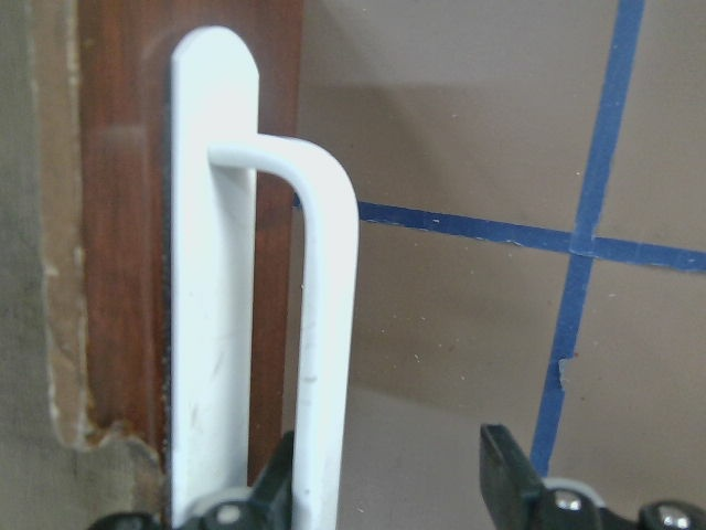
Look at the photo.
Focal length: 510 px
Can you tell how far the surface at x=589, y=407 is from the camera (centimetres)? 24.0
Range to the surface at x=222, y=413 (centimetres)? 13.3
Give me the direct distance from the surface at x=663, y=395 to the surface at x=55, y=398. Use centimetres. 23.5
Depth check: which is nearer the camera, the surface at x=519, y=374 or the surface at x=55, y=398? surface at x=55, y=398
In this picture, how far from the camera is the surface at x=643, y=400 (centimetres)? 23.0
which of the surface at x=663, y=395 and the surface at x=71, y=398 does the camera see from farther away surface at x=663, y=395
